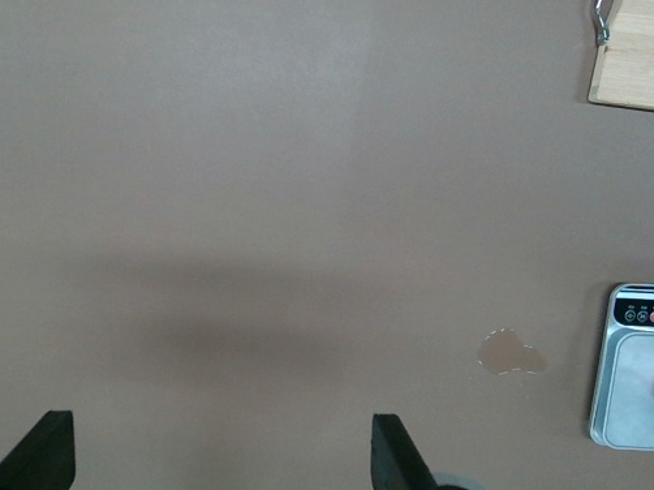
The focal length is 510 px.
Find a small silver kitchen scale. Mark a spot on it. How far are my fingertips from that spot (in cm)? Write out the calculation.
Where the fingertips would meet: pixel (225, 424), depth ≈ 16.4 cm
Small silver kitchen scale: pixel (631, 407), depth ≈ 58.0 cm
Ahead = object depth - fingertip depth = 58.0 - 16.4 = 41.6 cm
Right of the fingertips ≈ 44.5 cm
Down from the fingertips ≈ 13.9 cm
Straight-line distance = √(ahead² + right² + down²) = √(41.6² + 44.5² + 13.9²) = 62.5 cm
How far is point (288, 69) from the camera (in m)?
0.552
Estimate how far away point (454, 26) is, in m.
0.543
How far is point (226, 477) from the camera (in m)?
0.641
